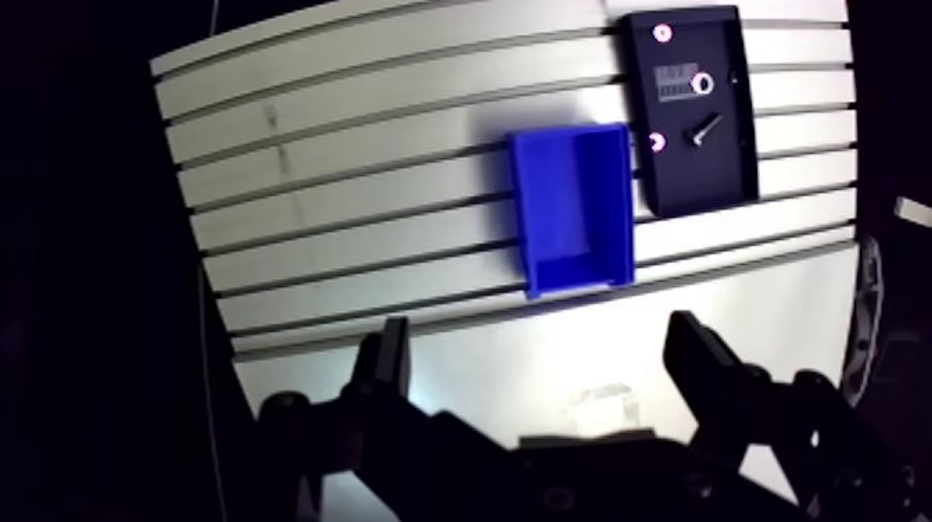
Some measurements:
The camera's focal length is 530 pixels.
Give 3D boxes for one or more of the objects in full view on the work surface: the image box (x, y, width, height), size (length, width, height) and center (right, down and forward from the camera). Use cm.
1. blue plastic bin: [510, 125, 124, 173]; [15.9, 10.9, 7.2]; [9.8, -4.7, 49.8] cm

